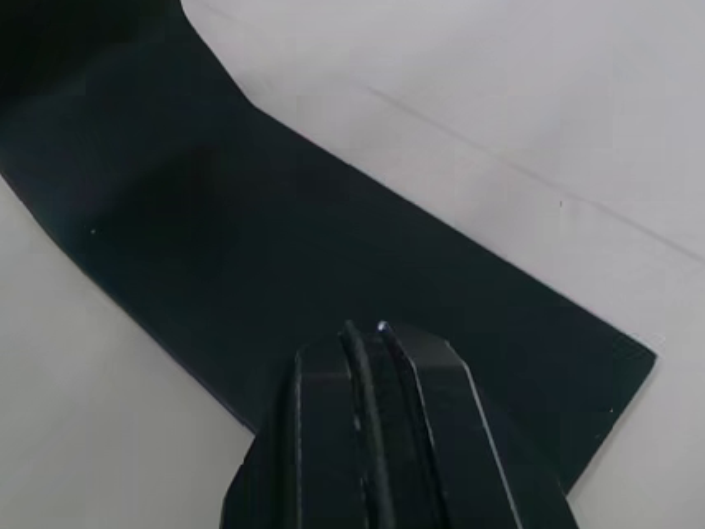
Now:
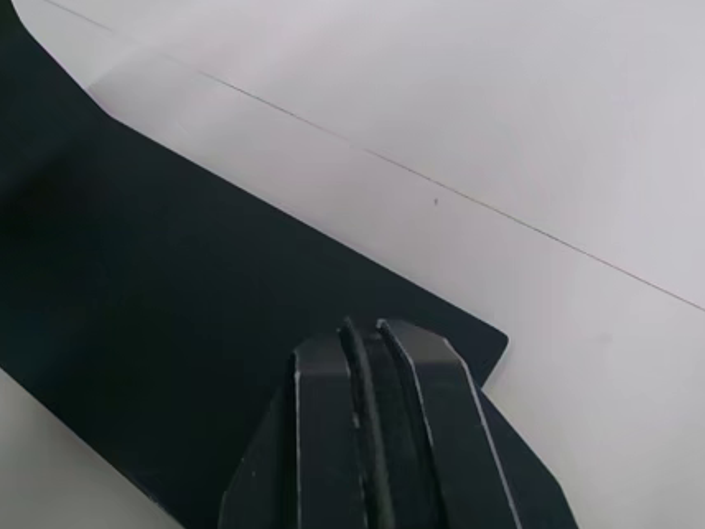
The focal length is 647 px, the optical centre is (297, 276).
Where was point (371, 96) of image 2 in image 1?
[505, 107]
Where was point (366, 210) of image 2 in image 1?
[504, 216]
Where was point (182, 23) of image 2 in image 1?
[315, 24]
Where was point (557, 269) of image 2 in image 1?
[700, 290]
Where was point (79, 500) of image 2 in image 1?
hidden
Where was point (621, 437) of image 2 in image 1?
out of view
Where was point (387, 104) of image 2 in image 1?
[522, 116]
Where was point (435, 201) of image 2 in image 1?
[573, 214]
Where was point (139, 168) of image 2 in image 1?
[281, 158]
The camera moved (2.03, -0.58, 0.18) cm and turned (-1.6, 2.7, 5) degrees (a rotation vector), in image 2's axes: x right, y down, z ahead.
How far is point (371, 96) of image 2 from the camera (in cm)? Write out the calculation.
In image 1: (505, 107)
Lens distortion: small
Without the rotation = (505, 107) rotated by (1.6, -2.7, -5) degrees = (457, 74)
Parallax in x = 457 - 371 = 86 px
Pixels from centre = 457 - 297 = 160 px
Depth = (focal length * move right - pixels from centre * move ahead) / parallax = (647 * 2.03 - 160 * 0.18) / 86 = (1313.41 - 28.8) / 86 = 1284.61 / 86 = 14.9 cm
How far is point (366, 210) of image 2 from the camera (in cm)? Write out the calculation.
In image 1: (504, 216)
Lens distortion: small
Without the rotation = (504, 216) rotated by (1.6, -2.7, -5) degrees = (465, 182)
Parallax in x = 465 - 366 = 99 px
Pixels from centre = 465 - 297 = 168 px
Depth = (focal length * move right - pixels from centre * move ahead) / parallax = (647 * 2.03 - 168 * 0.18) / 99 = (1313.41 - 30.24) / 99 = 1283.17 / 99 = 13.0 cm
